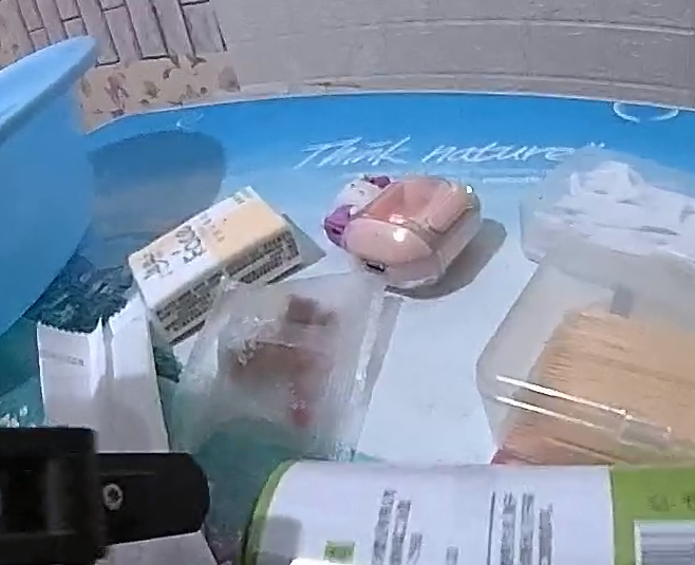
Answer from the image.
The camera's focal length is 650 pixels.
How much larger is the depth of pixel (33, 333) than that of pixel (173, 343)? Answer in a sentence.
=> Depth difference is 1.7 inches.
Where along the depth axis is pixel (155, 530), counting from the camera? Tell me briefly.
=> Estimated at 5.0 inches.
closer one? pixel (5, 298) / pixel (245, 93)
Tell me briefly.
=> Pixel (5, 298), by the look of it.
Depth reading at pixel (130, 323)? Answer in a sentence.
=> It's 9.8 inches away.
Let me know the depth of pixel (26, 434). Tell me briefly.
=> Somewhere near 3.3 inches.
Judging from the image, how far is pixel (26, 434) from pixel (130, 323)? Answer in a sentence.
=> I get 6.7 inches.
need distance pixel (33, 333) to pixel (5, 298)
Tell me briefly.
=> Approximately 0.9 inches.
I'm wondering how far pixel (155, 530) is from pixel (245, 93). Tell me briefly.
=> Around 39.1 inches, point to point.
